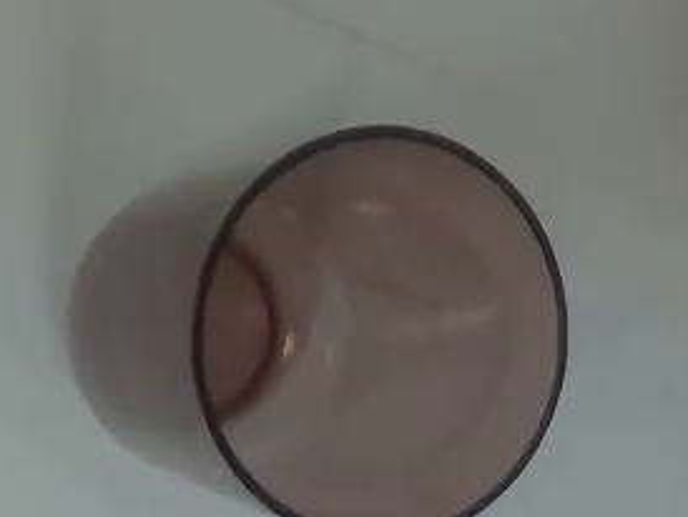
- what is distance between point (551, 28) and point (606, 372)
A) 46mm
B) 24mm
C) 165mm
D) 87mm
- D
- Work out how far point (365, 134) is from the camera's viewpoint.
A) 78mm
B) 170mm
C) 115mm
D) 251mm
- D
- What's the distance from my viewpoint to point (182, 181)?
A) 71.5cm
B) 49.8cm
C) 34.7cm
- C
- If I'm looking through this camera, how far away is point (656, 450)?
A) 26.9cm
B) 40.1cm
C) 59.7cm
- B
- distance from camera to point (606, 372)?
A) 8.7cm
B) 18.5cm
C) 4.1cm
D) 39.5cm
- D
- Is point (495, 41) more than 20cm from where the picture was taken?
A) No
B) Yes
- B
